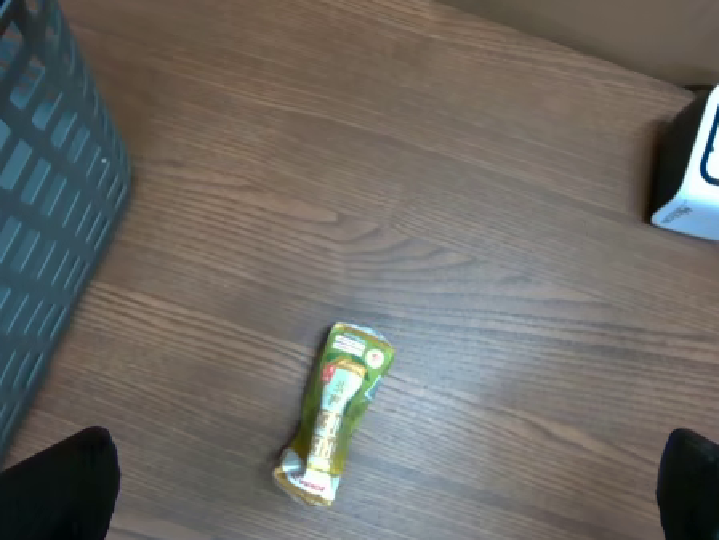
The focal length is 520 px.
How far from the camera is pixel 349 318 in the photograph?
45.4 centimetres

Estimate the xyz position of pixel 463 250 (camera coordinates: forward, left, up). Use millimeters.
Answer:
(476, -96, 18)

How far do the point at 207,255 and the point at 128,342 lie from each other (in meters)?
0.095

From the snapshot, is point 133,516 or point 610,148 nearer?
point 133,516

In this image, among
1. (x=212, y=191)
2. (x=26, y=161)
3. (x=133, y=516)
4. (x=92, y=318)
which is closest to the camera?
(x=26, y=161)

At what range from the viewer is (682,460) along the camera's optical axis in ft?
0.278

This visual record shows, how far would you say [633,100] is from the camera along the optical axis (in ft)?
1.731

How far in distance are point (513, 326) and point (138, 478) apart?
337 millimetres

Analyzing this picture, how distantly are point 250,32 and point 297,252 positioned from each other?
22.5 cm

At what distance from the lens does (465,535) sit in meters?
0.422

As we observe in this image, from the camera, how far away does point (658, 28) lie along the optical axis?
48.5 centimetres

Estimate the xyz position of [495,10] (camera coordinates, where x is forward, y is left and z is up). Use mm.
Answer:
(528, -140, 266)

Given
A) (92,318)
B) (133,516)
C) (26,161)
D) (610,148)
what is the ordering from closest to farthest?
(26,161) → (133,516) → (92,318) → (610,148)

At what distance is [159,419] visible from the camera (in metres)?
0.424

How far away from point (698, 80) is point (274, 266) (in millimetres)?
474

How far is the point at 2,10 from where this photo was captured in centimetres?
22.8

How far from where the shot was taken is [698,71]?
1.687ft

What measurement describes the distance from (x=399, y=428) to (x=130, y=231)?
28.6 centimetres

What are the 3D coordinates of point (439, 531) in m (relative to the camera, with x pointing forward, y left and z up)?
(0.421, -0.066, -0.215)

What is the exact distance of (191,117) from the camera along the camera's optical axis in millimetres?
484

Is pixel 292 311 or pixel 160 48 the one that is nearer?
pixel 292 311

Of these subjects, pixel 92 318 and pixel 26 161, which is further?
pixel 92 318

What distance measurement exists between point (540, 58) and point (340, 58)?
206mm
